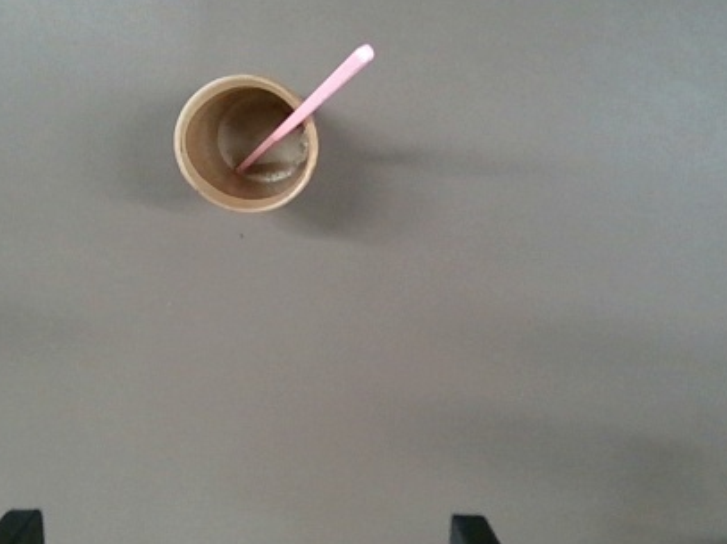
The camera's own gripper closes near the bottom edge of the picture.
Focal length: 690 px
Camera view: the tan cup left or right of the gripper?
left
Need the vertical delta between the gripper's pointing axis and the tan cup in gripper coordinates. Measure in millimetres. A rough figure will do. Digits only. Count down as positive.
-136
